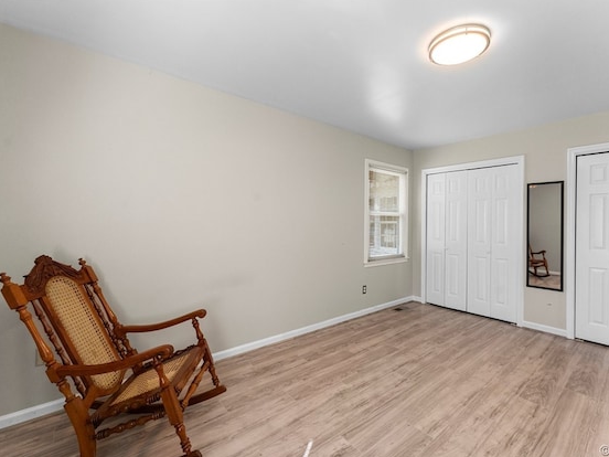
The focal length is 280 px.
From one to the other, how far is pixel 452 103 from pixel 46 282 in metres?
3.61

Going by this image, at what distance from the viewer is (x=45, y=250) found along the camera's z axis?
6.61 feet

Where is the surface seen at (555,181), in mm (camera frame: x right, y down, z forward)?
(3003, -559, 3254)

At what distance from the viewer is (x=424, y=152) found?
4.56 meters

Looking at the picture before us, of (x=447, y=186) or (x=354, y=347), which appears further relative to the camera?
(x=447, y=186)

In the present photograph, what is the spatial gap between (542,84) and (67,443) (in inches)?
172

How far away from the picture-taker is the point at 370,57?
2083 mm

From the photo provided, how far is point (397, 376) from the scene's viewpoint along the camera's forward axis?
2419 mm

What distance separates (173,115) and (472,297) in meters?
4.36

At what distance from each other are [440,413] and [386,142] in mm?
3502

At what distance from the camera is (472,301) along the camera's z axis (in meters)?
4.01

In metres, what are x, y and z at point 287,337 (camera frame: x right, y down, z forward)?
(-0.19, 1.24, 3.24)

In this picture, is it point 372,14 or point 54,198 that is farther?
point 54,198

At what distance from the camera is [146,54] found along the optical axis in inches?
85.5

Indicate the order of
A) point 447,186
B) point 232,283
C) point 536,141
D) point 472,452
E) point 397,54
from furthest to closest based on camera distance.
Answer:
point 447,186 → point 536,141 → point 232,283 → point 397,54 → point 472,452

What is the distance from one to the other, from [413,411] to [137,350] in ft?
7.04

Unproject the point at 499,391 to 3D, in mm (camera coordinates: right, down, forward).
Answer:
(1544, 1287, 2173)

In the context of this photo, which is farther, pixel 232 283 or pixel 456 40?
pixel 232 283

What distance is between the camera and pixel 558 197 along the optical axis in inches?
128

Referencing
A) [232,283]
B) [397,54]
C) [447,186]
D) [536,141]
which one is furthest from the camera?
[447,186]

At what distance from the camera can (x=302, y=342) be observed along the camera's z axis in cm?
315

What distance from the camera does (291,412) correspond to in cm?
200

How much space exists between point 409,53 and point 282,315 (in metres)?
2.73
